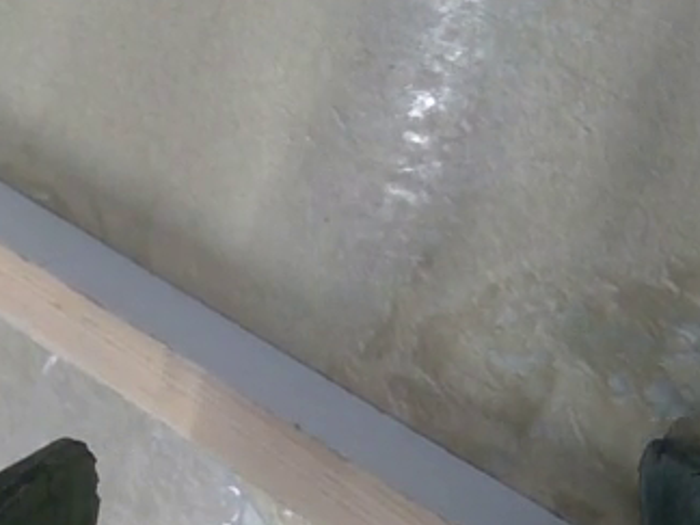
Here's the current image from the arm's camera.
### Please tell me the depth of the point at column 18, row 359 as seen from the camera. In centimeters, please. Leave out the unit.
21

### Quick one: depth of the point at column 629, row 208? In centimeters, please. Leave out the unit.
15

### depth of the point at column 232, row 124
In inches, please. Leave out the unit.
7

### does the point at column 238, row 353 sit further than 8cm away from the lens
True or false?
true

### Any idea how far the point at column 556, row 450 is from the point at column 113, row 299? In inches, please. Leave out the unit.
3

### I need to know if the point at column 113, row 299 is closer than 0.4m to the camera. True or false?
true

